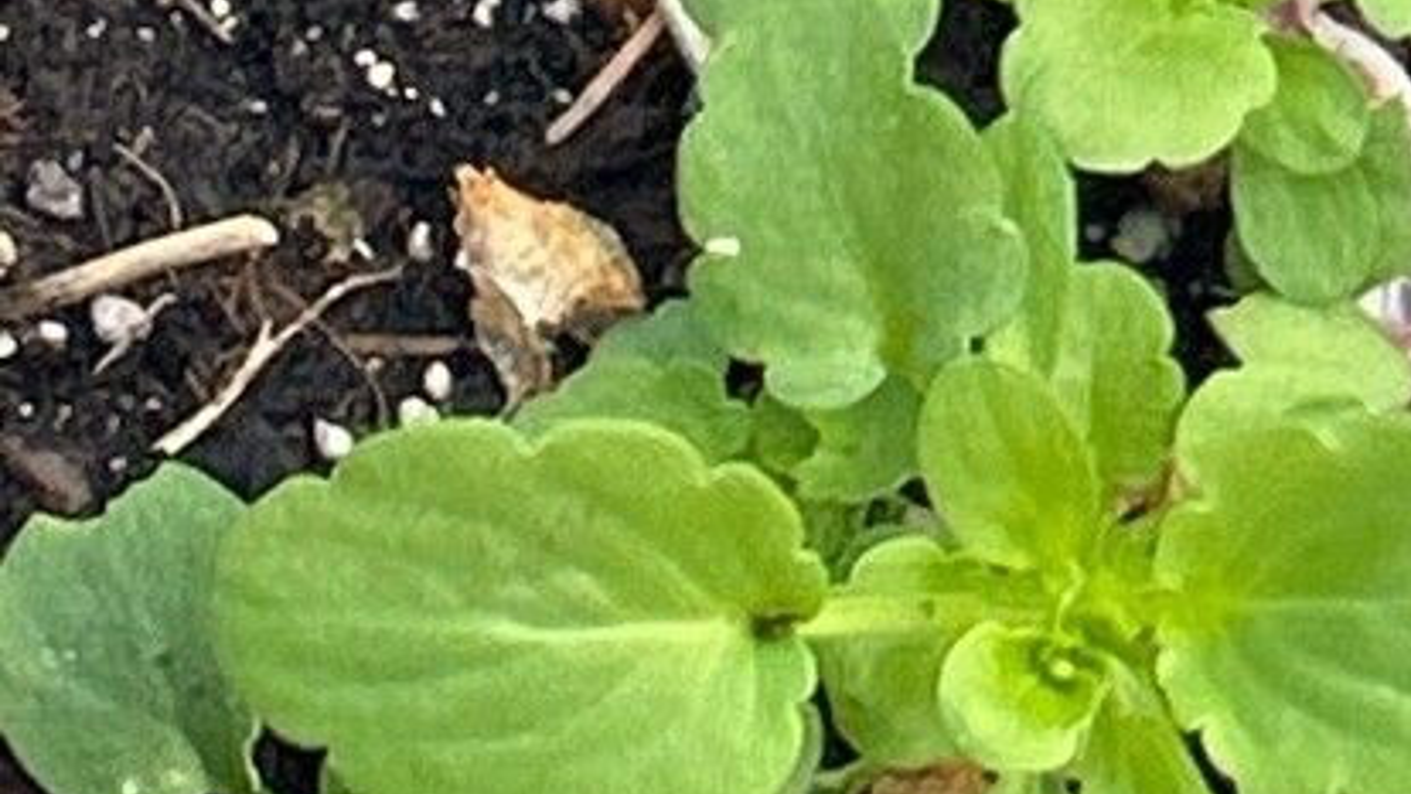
the dried twig at pixel (264, 359) estimated length: 1.4 centimetres
distance the rounded green leaf at pixel (533, 632) to the dried brown leaf at pixel (536, 274): 3.5 centimetres
